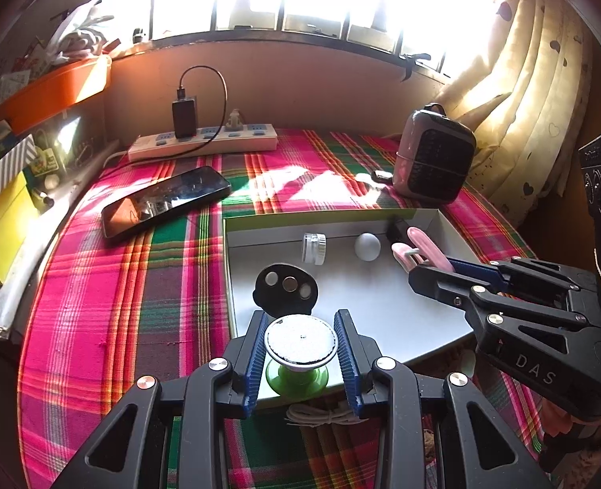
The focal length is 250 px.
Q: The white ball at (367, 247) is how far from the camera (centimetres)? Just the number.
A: 22.1
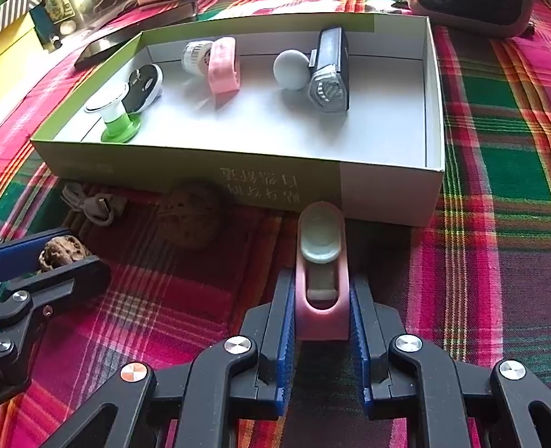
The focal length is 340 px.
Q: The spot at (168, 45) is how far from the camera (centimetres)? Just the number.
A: 26.0
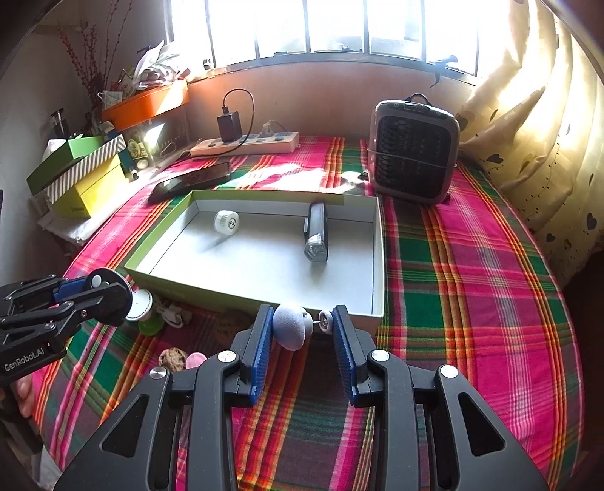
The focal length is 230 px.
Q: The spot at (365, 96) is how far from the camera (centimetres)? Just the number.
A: 44.8
